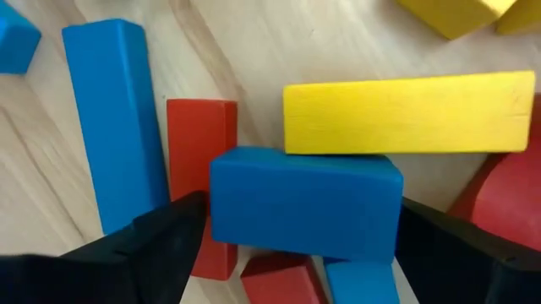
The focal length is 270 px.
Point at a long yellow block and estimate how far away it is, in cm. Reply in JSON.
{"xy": [408, 116], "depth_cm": 8.1}
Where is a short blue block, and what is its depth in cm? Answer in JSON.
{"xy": [306, 203], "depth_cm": 8.2}
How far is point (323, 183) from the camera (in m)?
0.08
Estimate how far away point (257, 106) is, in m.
0.11
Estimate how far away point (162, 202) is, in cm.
12.0
